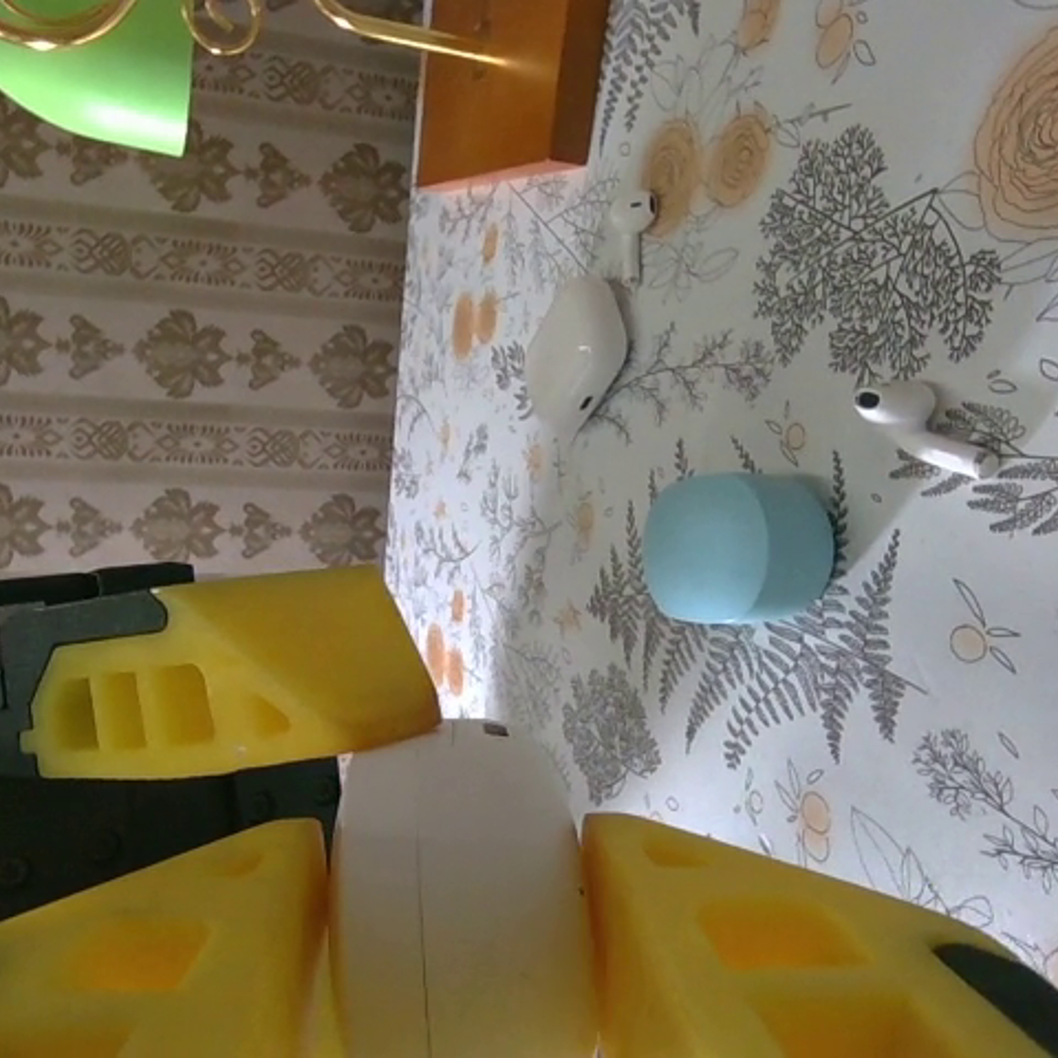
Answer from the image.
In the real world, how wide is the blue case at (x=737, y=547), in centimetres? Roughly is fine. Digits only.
4
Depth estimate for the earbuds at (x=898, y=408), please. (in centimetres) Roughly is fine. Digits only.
19
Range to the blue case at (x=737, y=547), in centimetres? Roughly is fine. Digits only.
22
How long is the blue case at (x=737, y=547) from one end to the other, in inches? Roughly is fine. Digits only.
2
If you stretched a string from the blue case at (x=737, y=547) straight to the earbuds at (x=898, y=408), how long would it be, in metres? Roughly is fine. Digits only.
0.05
